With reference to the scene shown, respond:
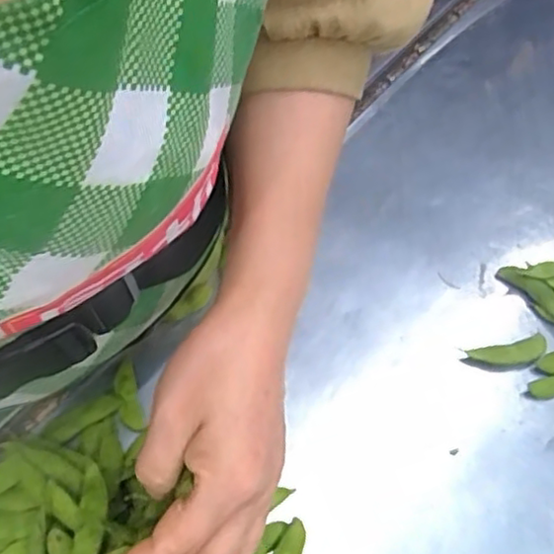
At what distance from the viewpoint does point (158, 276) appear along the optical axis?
347mm

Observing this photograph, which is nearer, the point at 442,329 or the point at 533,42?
the point at 442,329

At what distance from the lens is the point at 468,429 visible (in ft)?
1.426

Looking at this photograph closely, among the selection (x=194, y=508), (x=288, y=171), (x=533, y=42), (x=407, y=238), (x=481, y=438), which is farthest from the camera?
(x=533, y=42)

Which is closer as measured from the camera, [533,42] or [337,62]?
[337,62]

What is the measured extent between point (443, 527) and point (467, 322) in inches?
5.56

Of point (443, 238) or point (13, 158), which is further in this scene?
point (443, 238)

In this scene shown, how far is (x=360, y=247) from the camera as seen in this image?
50.1 centimetres

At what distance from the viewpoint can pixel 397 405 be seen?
43.9 centimetres

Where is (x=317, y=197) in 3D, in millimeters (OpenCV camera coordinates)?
(19, -38, 316)

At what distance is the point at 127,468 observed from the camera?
390 mm

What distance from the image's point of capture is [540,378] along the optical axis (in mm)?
454

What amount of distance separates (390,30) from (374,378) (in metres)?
0.229

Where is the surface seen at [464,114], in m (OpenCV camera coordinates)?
(0.163, -0.144, 0.587)

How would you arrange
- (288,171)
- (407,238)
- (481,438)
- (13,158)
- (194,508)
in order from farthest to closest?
(407,238) → (481,438) → (288,171) → (194,508) → (13,158)

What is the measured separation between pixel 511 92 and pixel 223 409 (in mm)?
456

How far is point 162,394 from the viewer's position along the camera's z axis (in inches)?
11.13

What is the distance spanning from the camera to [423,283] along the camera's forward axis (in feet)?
1.616

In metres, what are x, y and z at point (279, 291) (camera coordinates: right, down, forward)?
(0.001, 0.006, 0.299)

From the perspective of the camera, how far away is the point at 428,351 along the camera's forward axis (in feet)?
1.521

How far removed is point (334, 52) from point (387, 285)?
212 mm

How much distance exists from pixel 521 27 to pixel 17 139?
625 millimetres

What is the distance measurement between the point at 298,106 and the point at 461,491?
0.255 meters
